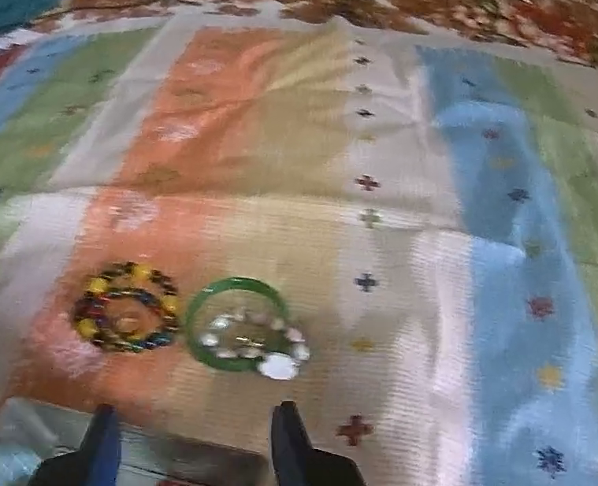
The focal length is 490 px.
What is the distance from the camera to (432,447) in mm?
264

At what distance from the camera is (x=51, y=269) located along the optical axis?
352 millimetres

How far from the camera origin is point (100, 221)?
0.387 meters

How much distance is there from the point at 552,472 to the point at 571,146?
393 mm

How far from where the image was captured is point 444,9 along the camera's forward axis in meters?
0.745

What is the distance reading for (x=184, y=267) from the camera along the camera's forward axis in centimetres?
36.6

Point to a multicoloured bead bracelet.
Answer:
[128, 309]

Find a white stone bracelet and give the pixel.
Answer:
(269, 352)

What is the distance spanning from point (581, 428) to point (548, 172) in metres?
0.276

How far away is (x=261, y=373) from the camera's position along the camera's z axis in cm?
30.4

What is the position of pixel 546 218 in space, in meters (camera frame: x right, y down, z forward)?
(0.229, -0.028, 0.405)

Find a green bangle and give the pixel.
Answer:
(237,324)

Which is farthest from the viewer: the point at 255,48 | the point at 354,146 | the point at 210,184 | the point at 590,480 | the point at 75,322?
the point at 255,48

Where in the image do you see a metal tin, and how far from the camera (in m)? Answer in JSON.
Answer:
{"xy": [245, 482], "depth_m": 0.220}

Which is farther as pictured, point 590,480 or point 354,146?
point 354,146

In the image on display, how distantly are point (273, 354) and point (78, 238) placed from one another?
200 millimetres

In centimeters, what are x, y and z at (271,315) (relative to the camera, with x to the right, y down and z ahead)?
(-1.9, 5.0, 33.6)

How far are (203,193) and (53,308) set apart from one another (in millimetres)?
153

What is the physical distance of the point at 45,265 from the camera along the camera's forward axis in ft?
1.161

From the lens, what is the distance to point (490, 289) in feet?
1.158

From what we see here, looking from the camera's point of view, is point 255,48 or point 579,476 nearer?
point 579,476
